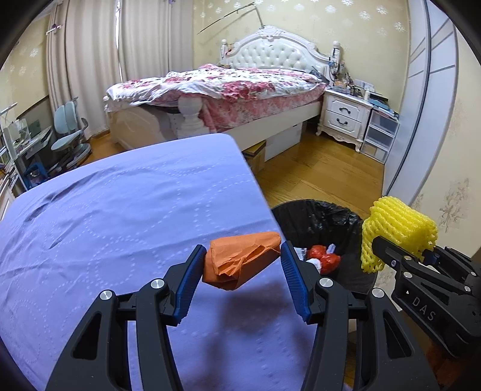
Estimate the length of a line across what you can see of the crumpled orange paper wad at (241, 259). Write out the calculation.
True size: about 3.1 cm
Edges: (238, 235), (244, 283)
Size in pixels = sqrt((244 - 238)^2 + (283 - 235)^2) = 48 px
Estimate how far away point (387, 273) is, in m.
0.432
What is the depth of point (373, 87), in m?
1.394
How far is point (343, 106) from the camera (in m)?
1.467
